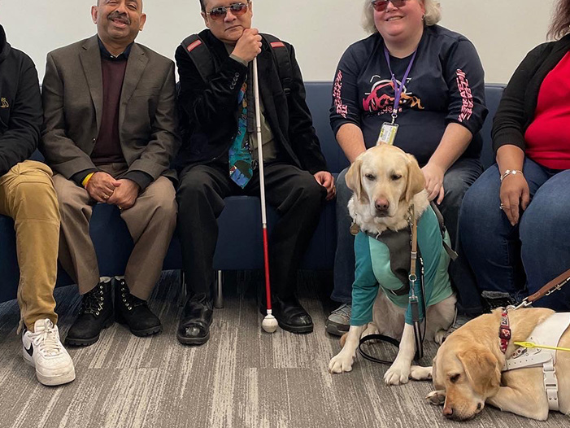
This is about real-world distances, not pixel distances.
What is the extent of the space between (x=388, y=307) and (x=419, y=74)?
96 cm

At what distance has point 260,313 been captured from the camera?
276cm

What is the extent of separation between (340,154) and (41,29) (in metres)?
1.73

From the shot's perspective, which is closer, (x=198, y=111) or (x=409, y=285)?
(x=409, y=285)

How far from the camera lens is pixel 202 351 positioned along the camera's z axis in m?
2.41

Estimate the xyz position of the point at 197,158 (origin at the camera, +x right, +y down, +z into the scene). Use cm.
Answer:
(-37, -24, 283)

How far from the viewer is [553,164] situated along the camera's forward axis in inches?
96.8

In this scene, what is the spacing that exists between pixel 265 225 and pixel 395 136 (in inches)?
25.0

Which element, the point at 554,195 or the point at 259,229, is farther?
the point at 259,229

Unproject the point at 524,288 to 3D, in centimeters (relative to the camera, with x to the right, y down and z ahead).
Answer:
(86, 27, 246)

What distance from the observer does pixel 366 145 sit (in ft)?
9.07

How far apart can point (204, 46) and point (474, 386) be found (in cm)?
171

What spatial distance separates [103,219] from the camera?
258 cm

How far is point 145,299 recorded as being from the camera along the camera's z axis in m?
2.61

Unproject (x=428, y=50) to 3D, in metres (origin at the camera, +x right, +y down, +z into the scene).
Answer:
(0.59, -0.67, 2.77)

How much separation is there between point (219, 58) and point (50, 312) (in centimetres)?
122

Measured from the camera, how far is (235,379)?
7.17ft

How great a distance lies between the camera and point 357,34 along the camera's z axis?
3.60m

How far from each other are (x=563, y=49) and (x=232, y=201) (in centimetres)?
137

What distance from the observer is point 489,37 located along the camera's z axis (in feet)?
11.8

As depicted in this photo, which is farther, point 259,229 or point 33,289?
point 259,229
